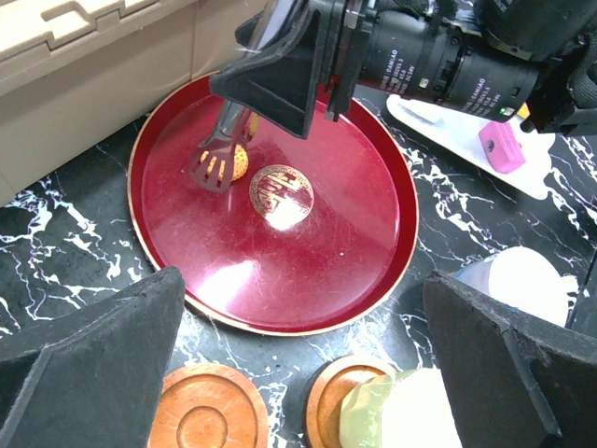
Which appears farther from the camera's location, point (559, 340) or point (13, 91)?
point (13, 91)

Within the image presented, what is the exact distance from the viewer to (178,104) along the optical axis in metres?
0.428

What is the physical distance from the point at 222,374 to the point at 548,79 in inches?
12.85

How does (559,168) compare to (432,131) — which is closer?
(432,131)

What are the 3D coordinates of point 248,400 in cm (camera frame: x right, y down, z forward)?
(-4.2, 15.1, 34.4)

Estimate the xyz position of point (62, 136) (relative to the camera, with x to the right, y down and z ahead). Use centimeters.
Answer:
(-19.8, -7.3, 34.2)

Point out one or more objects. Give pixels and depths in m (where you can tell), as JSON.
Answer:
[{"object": "dark-red tray", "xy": [294, 271], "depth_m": 0.406}, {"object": "small orange toy cake", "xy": [242, 164]}, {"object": "brown saucers", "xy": [205, 415], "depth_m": 0.334}]

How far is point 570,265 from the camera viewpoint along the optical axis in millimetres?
515

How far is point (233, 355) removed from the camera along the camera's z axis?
36.4 cm

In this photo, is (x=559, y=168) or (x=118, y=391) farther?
(x=559, y=168)

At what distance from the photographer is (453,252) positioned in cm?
47.2

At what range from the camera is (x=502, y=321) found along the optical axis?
0.092 metres

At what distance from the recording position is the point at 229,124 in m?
0.335

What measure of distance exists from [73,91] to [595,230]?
25.57 inches

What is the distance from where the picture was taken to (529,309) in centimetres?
35.2

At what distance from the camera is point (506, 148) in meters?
0.518

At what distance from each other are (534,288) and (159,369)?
35.0 cm

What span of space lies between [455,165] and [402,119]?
96 mm
